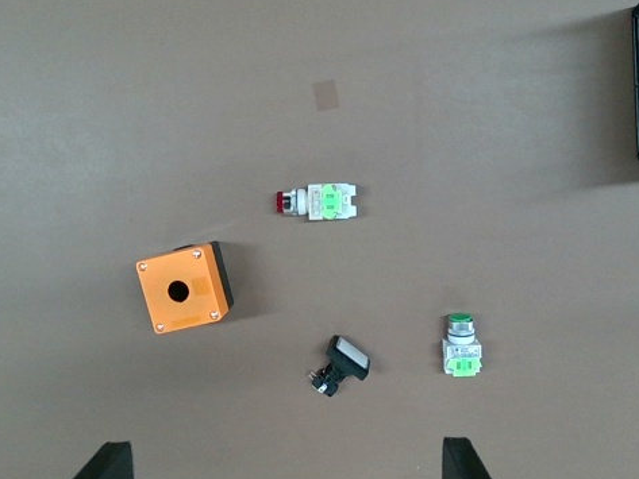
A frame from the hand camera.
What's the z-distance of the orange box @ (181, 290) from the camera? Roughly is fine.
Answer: Measured from the camera, the orange box @ (181, 290) is 21 inches away.
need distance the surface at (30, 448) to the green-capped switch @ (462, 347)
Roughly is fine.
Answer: The Euclidean distance from the surface at (30, 448) to the green-capped switch @ (462, 347) measures 21 inches.
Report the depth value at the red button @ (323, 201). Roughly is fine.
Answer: The red button @ (323, 201) is at a depth of 21 inches.
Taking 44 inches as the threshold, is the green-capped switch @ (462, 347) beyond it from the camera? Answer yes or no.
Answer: no
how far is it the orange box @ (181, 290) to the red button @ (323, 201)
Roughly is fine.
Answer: The distance from the orange box @ (181, 290) to the red button @ (323, 201) is 7 inches.
